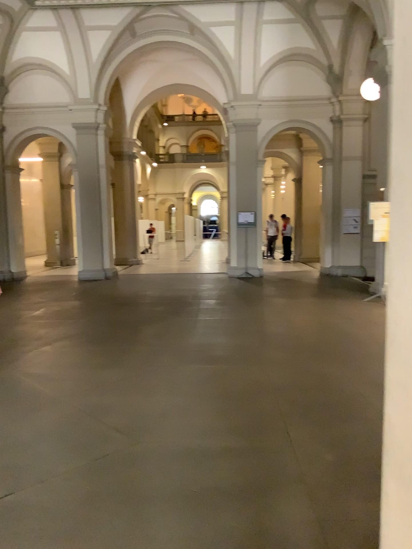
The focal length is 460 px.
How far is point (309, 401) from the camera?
12.1 feet

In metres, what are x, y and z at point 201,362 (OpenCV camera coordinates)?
(-0.04, 0.97, 4.74)

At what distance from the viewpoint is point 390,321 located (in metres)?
1.00

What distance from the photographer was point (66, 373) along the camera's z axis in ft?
14.6

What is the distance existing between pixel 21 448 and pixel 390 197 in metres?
2.88

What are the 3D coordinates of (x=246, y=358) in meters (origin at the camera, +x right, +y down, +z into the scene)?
(0.44, 0.95, 4.85)

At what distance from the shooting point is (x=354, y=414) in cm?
344

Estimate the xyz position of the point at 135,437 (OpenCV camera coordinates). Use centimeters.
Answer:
(-47, 114, 309)

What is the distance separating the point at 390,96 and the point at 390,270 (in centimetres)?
37

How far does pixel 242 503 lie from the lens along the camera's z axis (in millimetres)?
2352

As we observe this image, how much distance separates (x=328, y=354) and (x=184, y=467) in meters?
2.68

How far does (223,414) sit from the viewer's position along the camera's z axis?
3.46 metres

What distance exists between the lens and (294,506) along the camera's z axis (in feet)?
7.62

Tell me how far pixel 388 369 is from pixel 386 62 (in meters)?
0.68

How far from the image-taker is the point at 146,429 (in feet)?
10.5

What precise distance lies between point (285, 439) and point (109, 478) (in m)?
1.16

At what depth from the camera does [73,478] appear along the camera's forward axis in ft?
8.55

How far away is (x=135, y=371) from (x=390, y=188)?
3.88 metres
